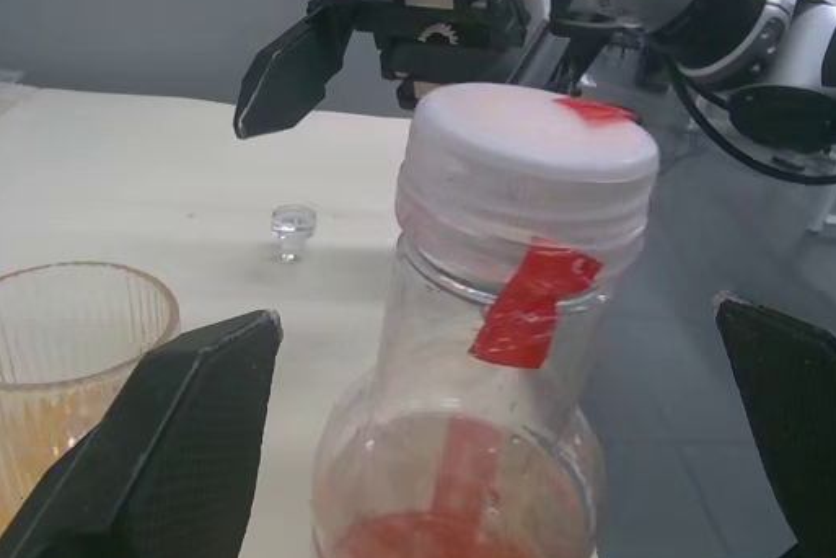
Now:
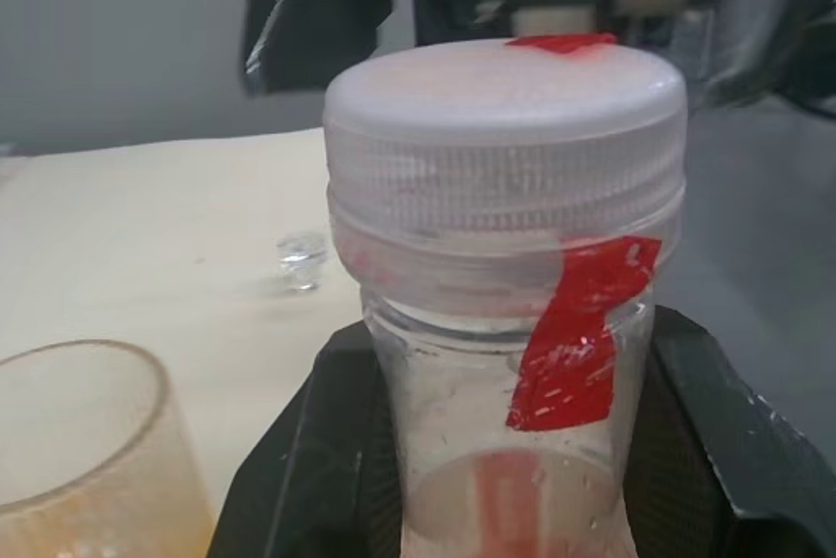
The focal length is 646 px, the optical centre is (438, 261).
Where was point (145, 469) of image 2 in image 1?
hidden
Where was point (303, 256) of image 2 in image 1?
[293, 228]
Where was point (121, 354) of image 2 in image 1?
[136, 280]
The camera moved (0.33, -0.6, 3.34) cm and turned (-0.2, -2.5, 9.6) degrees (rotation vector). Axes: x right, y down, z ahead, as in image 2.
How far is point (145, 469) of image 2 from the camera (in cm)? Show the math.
Same point in image 1: hidden, so can't triangulate
Depth by eye ≈ 16.8 cm
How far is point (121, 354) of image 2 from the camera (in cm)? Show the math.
Same point in image 1: (136, 280)
Lens distortion: small
With the camera's turn undone = (136, 280) rotated by (0.2, 2.5, -9.6) degrees = (177, 324)
Disparity in x = 177 - 121 = 56 px
Pixels from centre = 177 - 438 = -261 px
Depth = (focal length × move right - pixels from centre × move ahead) / disparity = (646 × 0.33 - (-261) × 3.34) / 56 = (213.18 - (-871.74)) / 56 = 1084.92 / 56 = 19.4 cm
